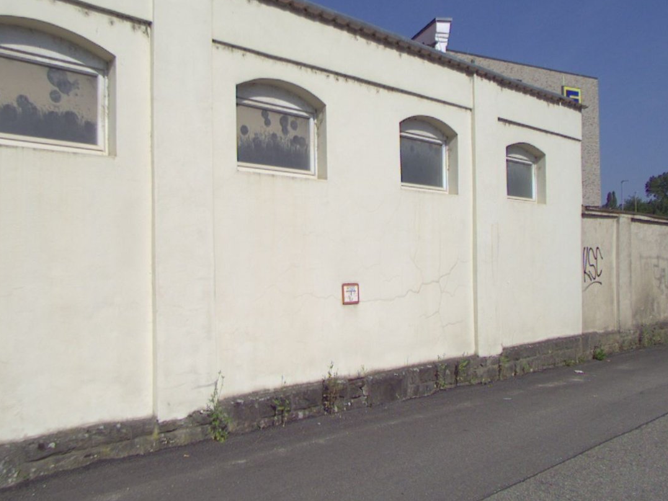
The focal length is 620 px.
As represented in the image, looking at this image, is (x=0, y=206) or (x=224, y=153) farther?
(x=224, y=153)

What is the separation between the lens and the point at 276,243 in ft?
19.2

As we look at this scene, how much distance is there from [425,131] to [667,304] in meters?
8.08

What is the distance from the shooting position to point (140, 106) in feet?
15.9

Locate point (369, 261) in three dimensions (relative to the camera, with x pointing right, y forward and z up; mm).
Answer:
(370, 6804, -112)

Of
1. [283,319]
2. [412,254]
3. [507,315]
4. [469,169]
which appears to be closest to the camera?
[283,319]

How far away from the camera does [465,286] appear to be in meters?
8.13

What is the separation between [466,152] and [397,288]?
7.10 feet

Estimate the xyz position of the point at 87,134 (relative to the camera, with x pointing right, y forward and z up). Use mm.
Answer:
(-1946, 4679, 885)

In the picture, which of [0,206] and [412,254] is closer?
[0,206]

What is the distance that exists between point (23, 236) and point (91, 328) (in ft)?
2.74

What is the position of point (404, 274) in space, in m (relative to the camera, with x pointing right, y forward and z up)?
(0.79, 7.20, -0.26)

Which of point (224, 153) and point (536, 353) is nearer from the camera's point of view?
point (224, 153)

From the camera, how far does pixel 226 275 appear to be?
214 inches

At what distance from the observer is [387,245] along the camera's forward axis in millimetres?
7043

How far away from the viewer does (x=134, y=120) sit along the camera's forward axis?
4796 mm

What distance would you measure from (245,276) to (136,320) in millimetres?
1159

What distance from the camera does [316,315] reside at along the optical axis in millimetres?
6196

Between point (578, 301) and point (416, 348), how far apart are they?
165 inches

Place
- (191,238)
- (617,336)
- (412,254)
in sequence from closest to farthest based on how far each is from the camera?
1. (191,238)
2. (412,254)
3. (617,336)

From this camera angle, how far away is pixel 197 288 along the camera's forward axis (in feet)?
16.8

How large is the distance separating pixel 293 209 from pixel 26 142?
8.33 feet

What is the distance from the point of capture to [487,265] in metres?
8.33
